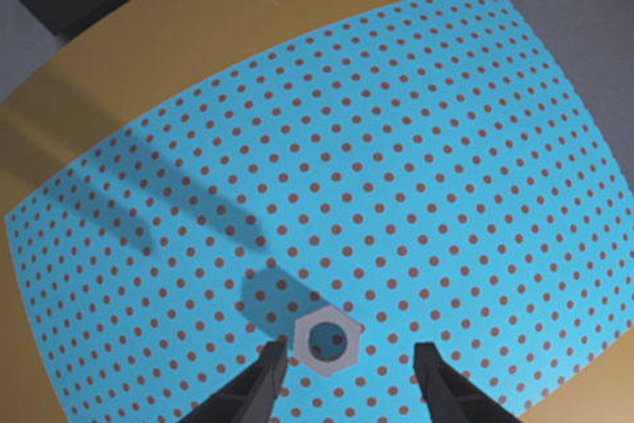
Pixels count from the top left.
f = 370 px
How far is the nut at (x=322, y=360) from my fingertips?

3.2cm

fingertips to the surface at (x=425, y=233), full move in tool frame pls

Right by 4.2cm; up by 4.5cm; forward by 5.8cm

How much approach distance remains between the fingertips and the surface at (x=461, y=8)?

10.3cm

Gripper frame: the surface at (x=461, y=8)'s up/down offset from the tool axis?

Up by 20.2cm

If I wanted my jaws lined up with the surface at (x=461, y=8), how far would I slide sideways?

Right by 7.9cm

